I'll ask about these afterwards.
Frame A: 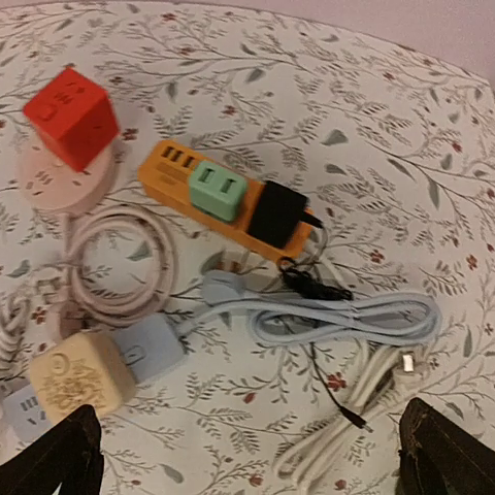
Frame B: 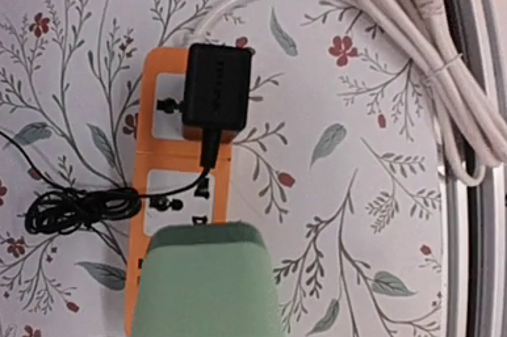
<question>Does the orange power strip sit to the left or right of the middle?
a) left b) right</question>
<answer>a) left</answer>
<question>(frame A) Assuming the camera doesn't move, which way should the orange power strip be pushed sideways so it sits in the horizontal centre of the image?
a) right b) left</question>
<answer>a) right</answer>
